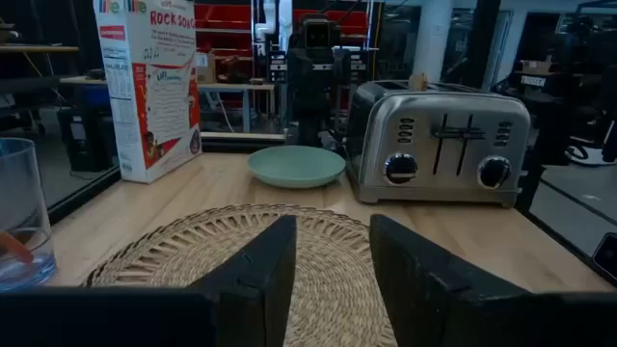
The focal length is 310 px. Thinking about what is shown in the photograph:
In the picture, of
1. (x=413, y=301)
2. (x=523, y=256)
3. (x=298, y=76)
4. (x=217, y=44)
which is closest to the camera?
(x=413, y=301)

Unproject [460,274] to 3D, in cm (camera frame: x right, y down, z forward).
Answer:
(3.1, 2.1, 6.5)

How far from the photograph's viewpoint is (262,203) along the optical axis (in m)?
0.522

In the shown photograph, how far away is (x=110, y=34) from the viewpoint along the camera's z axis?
1.612 ft

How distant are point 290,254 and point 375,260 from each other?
0.098 feet

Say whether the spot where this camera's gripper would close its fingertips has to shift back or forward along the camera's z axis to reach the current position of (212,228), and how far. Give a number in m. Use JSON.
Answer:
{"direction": "forward", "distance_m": 0.327}

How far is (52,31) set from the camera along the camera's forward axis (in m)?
3.775

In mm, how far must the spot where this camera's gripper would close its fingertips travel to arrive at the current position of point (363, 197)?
432

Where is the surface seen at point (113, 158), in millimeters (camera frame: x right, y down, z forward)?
(-1822, -164, 2861)

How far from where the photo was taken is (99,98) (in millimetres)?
2996

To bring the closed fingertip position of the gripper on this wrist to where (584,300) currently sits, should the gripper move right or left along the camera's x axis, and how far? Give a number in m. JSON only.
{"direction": "right", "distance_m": 0.021}

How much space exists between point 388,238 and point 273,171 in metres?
0.554

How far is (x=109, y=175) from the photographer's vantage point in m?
0.571

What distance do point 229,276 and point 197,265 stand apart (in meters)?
0.335

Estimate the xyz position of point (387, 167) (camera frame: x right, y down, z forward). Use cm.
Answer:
(12.4, -1.5, 50.4)

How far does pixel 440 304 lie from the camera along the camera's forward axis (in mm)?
62

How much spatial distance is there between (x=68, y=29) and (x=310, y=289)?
16.471ft

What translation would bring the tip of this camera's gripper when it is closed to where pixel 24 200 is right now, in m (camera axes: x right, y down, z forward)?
(-0.291, 0.004, 0.193)

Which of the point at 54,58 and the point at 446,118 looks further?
the point at 54,58

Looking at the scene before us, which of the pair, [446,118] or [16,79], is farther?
[16,79]

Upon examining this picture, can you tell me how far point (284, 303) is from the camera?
0.275 ft

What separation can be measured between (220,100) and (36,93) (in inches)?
74.74

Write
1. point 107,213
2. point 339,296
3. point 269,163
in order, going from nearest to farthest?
point 339,296, point 107,213, point 269,163

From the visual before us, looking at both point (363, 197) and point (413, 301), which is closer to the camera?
point (413, 301)

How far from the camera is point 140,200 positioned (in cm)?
51.5

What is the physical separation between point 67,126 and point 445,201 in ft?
10.640

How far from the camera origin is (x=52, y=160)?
9.981 feet
